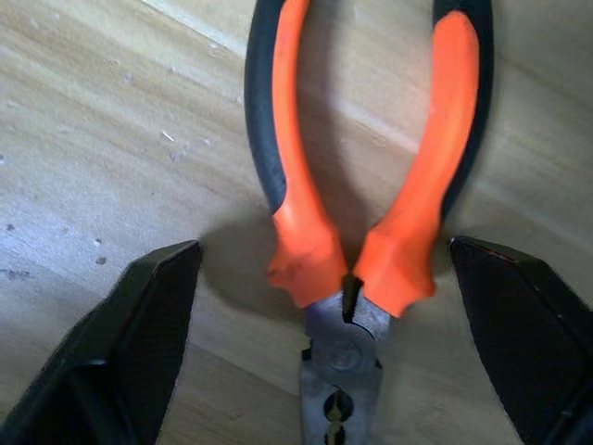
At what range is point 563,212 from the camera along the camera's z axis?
0.104 m

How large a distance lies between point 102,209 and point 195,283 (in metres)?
0.037

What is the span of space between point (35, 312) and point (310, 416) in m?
0.082

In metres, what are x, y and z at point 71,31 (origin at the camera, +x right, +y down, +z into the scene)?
(-0.056, -0.048, 0.092)

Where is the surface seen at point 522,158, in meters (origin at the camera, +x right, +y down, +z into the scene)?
(0.064, -0.018, 0.100)

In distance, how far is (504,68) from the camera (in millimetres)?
96

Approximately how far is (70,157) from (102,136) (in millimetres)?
10

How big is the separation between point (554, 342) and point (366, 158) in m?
0.059

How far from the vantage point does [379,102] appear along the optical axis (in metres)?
0.097

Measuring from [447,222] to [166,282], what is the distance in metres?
0.077

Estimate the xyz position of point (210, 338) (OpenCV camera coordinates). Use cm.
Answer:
(-2.4, 3.5, 10.7)

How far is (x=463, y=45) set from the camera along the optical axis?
83mm

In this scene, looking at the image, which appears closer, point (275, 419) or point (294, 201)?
point (294, 201)

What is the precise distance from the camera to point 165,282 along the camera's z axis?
76mm

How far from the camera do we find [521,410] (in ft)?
0.232

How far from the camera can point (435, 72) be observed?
0.087 metres

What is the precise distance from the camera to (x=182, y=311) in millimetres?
82

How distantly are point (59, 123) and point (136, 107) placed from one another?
2.1 centimetres

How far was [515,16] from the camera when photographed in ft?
0.305

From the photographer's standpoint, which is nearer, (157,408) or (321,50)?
(157,408)

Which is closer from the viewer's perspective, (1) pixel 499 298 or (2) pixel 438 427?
(1) pixel 499 298
